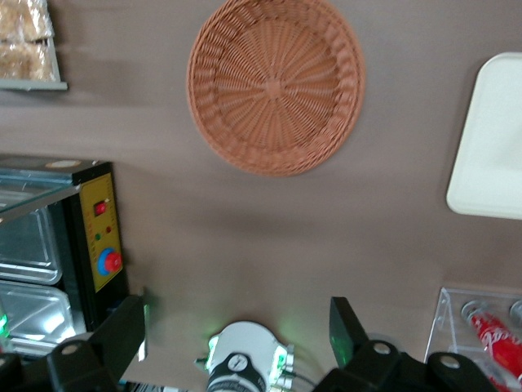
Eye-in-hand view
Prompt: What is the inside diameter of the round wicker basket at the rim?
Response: around 28.3 cm

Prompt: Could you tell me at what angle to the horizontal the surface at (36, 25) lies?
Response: around 4°

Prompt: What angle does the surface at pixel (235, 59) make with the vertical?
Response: around 86°

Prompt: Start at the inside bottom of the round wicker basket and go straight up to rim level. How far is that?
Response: around 4.6 cm

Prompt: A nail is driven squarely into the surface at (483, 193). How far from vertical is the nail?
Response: around 0°

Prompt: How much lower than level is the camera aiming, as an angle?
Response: around 70°

